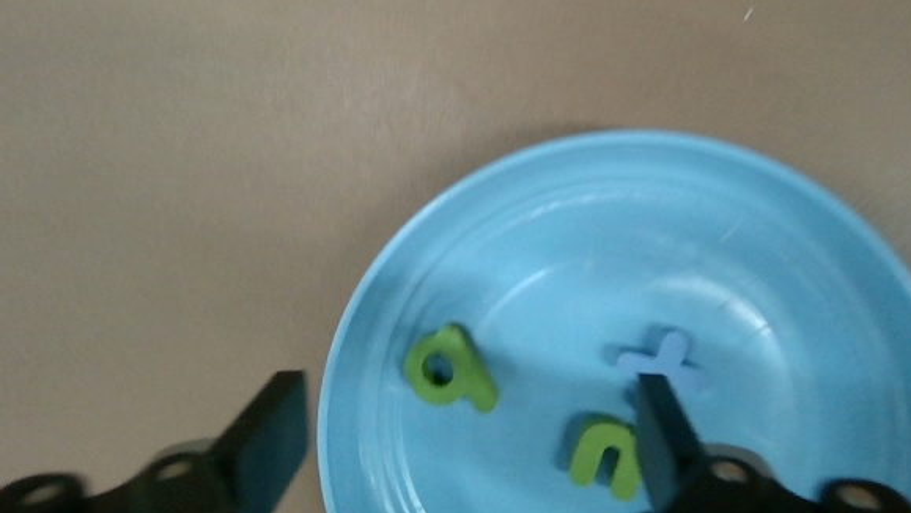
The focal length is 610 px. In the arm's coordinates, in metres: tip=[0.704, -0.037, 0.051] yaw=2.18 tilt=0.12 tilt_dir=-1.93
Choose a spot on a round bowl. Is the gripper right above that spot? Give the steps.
Round bowl: pixel (449, 370)
Going straight down, the gripper lands at: (487, 362)
Offset right in the picture ~ -0.014 m
Offset up in the picture ~ -0.002 m
Picture right, in the arm's axes = (cos(yaw), sin(yaw)) = (cos(2.18), sin(2.18)) = (-0.572, 0.820)
Picture up, in the arm's axes = (-sin(yaw), cos(yaw)) = (-0.820, -0.572)
Move = offset right * picture right + offset up * picture up = -0.014 * (-0.572, 0.820) + (-0.002) * (-0.820, -0.572) = (0.010, -0.010) m
Target = tip + move = (0.704, -0.037) + (0.010, -0.010) = (0.714, -0.047) m
Distance to move = sqrt(0.010**2 + (-0.010)**2) = 0.014 m
Lined up (within 0.02 m)? 0.014 < 0.02, so yes
